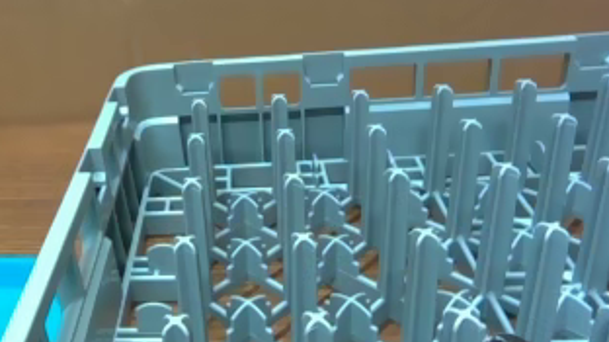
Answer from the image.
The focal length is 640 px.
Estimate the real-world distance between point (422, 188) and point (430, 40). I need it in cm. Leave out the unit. 19.2
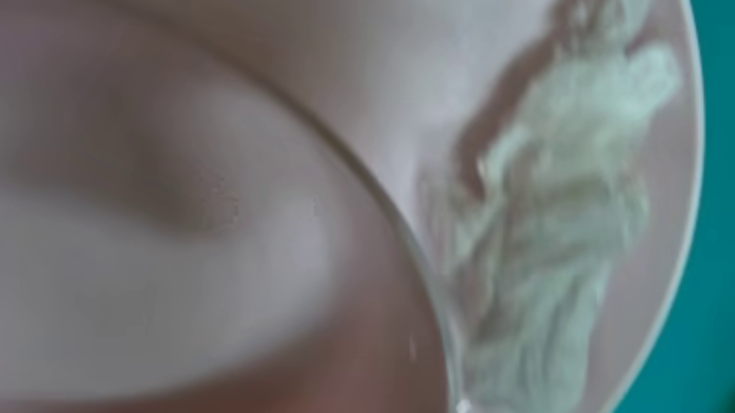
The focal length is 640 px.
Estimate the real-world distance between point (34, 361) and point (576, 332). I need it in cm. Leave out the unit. 10.9
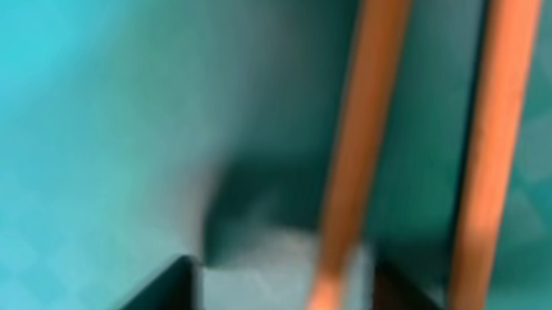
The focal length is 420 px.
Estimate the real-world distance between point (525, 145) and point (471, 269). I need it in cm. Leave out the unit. 2.8
